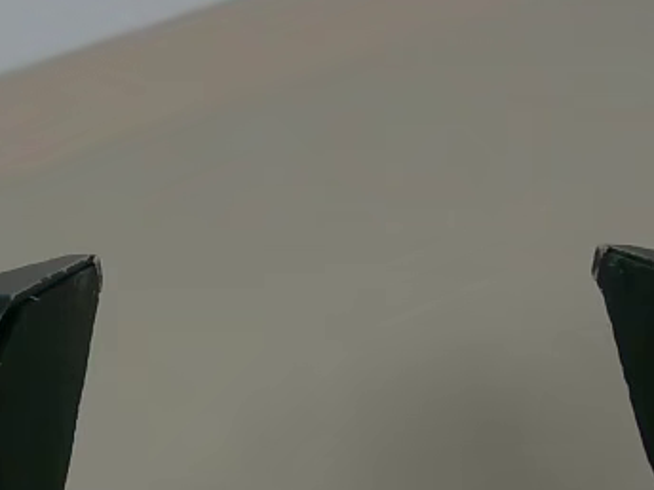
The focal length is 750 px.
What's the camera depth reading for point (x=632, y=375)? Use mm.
The camera is 97 millimeters from point (x=632, y=375).
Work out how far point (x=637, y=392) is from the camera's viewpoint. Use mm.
Its depth is about 96 millimeters.
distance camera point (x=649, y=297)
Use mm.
It's 93 millimeters away.
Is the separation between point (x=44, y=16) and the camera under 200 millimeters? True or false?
False
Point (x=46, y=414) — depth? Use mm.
Depth: 79 millimeters.
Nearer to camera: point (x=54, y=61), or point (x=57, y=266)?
Closer: point (x=57, y=266)
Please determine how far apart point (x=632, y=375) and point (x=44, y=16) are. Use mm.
It comes to 517 millimeters.
